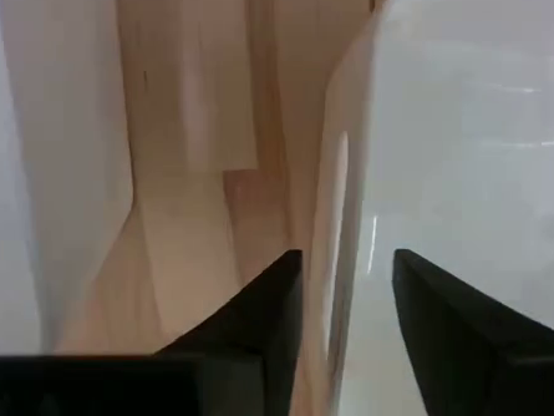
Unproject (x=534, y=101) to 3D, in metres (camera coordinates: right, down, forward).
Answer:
(0.092, -0.038, 0.135)

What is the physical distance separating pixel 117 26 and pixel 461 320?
0.134 meters

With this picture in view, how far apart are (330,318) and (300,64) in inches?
3.84

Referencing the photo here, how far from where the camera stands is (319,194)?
15.2 centimetres

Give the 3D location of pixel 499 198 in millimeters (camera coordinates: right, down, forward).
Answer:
(84, -4, 144)

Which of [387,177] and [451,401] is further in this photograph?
[387,177]

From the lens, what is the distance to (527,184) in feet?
0.470

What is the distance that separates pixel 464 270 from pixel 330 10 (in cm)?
10.9

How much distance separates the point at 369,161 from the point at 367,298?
0.186ft

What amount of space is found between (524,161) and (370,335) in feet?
0.297

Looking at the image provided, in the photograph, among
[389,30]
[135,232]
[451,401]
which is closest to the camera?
[451,401]

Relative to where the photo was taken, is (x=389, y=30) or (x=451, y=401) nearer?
(x=451, y=401)

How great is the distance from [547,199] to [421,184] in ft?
0.174

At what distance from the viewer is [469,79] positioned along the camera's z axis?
132mm

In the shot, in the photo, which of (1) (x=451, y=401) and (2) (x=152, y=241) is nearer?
(1) (x=451, y=401)

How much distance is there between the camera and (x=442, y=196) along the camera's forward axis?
0.466 ft

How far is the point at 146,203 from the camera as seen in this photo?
5.95 inches

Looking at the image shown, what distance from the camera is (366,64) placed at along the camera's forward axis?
0.434 ft

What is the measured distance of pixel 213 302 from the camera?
0.529 ft

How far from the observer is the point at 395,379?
169 mm

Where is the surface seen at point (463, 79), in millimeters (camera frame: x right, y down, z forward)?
(64, -44, 132)

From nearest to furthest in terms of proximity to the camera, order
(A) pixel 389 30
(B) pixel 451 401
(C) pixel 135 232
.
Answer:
(B) pixel 451 401, (A) pixel 389 30, (C) pixel 135 232

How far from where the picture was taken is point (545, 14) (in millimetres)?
127
